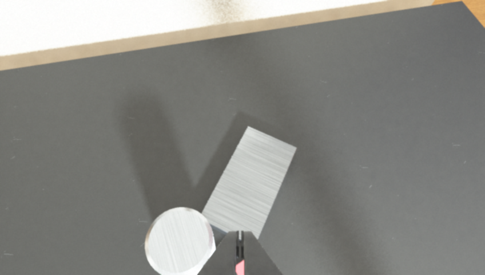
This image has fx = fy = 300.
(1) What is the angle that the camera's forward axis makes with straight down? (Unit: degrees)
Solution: 27 deg.
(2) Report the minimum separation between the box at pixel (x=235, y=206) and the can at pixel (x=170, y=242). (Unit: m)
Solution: 0.009m.
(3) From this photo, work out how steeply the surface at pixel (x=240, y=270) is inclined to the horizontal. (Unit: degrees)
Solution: 0 deg.
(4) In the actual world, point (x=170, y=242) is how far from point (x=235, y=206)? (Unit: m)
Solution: 0.133m.
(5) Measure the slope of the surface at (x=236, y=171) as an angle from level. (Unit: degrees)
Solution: 0 deg.
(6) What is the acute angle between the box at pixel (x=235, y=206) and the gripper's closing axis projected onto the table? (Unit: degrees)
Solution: 65 deg.
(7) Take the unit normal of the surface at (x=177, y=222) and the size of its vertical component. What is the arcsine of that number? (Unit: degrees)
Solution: 90 deg.
